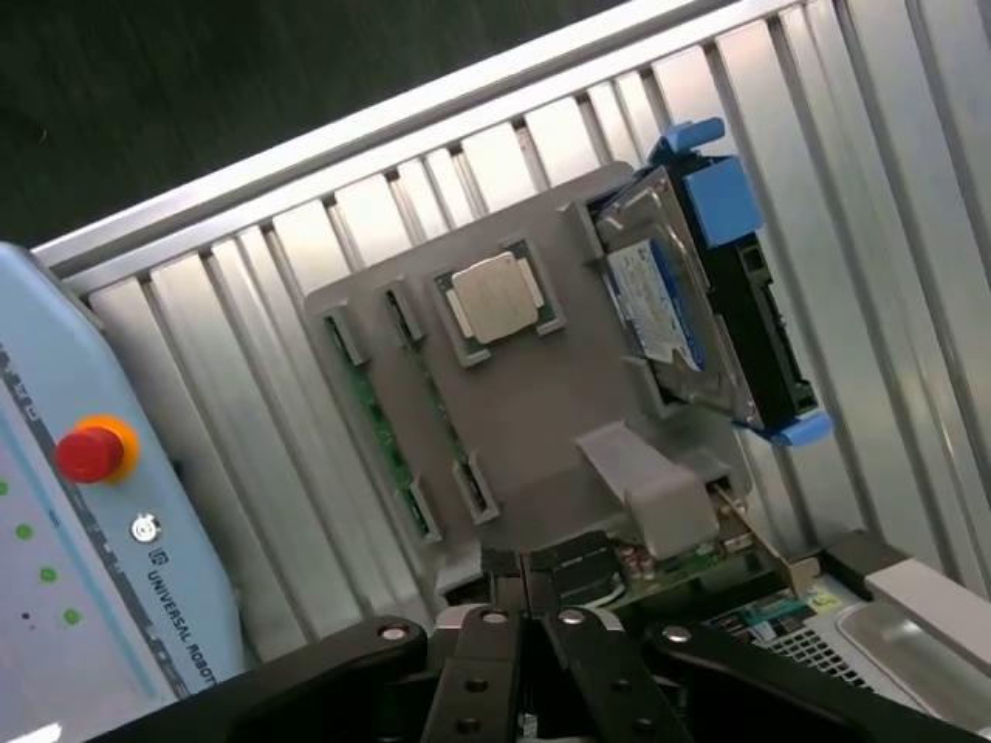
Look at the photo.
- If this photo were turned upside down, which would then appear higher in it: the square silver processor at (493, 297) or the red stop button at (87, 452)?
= the red stop button
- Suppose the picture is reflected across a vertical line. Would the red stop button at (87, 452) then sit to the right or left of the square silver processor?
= right
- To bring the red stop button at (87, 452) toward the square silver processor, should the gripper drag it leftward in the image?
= no
